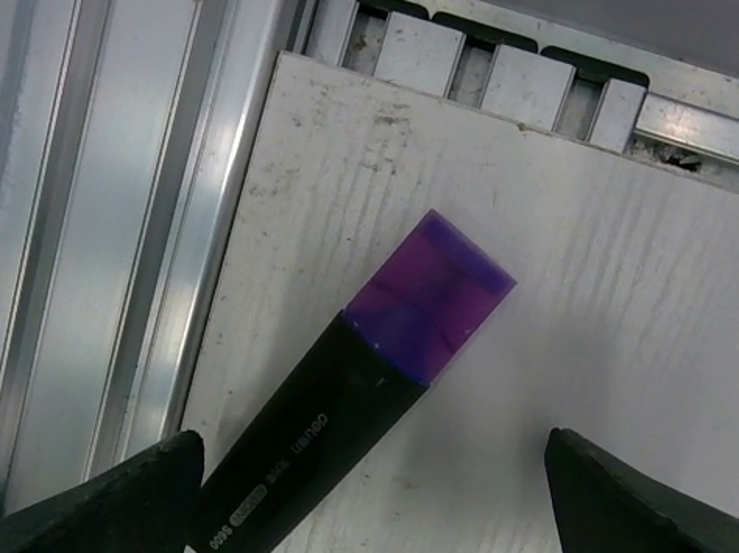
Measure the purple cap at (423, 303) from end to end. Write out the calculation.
Actual size: about 3.2 cm
Endpoints: (381, 353), (475, 244)
Size in pixels = sqrt((475 - 381)^2 + (353 - 244)^2) = 144 px
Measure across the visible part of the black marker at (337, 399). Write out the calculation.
Actual size: about 2.6 cm
Endpoints: (297, 365), (380, 436)
Size in pixels = sqrt((380 - 297)^2 + (436 - 365)^2) = 109 px
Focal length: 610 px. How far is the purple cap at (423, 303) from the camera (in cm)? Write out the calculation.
Distance = focal length * actual size / size in pixels = 610 * 3.2 / 144 = 13.6 cm
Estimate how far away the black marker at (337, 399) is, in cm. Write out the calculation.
Distance = focal length * actual size / size in pixels = 610 * 2.6 / 109 = 14.6 cm
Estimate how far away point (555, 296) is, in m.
0.15
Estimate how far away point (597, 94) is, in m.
0.16
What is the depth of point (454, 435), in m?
0.15
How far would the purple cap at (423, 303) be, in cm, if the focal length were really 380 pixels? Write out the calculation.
Distance = focal length * actual size / size in pixels = 380 * 3.2 / 144 = 8.4 cm
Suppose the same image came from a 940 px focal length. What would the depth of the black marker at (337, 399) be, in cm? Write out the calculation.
Distance = focal length * actual size / size in pixels = 940 * 2.6 / 109 = 22.4 cm
